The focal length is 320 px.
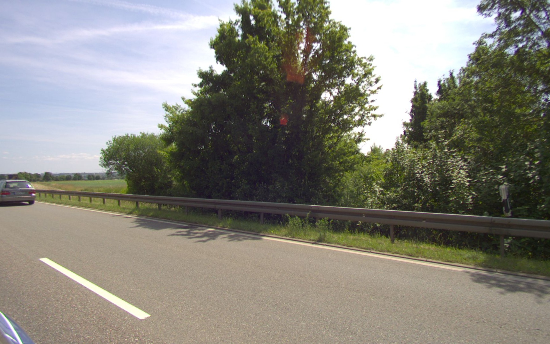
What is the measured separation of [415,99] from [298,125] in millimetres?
15112

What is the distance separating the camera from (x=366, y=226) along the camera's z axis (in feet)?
33.0

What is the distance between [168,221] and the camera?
11.0 metres

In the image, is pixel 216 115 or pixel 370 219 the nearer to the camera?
pixel 370 219

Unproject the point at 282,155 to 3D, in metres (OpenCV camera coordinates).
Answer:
(0.28, -0.64, 12.72)

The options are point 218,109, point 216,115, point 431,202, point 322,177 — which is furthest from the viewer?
point 218,109

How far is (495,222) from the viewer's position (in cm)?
600

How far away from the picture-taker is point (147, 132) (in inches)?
1470

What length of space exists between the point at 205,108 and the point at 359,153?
618 centimetres

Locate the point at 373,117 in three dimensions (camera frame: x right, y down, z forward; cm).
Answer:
(398, -214, 1307)

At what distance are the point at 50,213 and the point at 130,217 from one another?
190 inches

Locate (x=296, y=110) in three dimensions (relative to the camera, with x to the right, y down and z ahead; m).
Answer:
(0.99, -2.78, 14.83)

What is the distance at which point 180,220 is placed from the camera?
10.6 metres

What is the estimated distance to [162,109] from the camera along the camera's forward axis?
14.7m

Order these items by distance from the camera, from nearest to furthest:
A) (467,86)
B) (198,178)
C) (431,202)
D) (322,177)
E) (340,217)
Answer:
(340,217), (467,86), (431,202), (322,177), (198,178)

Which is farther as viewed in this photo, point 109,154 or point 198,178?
point 109,154

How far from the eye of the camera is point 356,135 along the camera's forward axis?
45.5 ft

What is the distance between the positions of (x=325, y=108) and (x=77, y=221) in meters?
10.0

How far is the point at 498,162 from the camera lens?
29.0 feet

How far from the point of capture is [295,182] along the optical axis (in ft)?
41.3

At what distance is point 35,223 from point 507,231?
13442 millimetres

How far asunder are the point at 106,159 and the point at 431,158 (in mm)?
34474

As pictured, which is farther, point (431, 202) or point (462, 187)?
point (431, 202)
